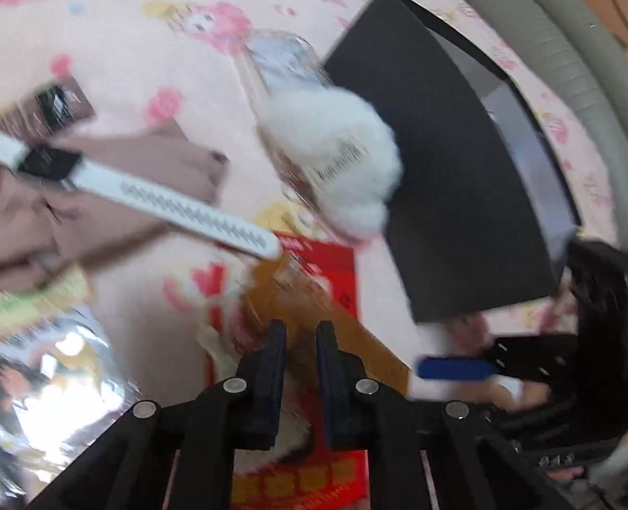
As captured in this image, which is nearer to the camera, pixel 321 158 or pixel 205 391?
pixel 205 391

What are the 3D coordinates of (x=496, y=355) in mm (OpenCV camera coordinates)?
(120, 65, 160)

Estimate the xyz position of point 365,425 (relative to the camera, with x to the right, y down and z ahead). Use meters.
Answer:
(0.014, 0.046, 0.069)

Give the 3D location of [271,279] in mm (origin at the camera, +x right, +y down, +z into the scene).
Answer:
(-21, 12, 147)

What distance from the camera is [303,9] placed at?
0.246 meters

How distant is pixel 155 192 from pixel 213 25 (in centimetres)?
17.1

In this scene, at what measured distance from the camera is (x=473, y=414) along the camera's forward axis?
0.064 m

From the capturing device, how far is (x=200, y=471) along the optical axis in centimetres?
4.7

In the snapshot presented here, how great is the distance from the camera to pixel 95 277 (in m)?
0.109

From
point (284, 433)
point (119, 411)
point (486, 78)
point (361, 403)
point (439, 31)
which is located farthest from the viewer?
point (486, 78)

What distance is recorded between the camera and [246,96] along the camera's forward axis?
0.177m

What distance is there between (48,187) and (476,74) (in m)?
0.402

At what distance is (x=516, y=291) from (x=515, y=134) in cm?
32.9

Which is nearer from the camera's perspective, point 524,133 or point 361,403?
point 361,403

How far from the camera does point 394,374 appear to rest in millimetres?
151

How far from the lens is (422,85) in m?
0.153

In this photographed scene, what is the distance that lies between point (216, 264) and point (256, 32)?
8.15 inches

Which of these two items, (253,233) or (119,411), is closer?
(119,411)

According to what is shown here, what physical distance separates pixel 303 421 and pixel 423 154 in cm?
16.5

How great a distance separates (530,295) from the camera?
0.412 feet

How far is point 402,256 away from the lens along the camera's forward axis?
0.194 metres

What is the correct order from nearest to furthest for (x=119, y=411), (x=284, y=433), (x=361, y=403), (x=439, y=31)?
(x=361, y=403)
(x=119, y=411)
(x=284, y=433)
(x=439, y=31)

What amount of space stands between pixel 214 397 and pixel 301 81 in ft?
0.709
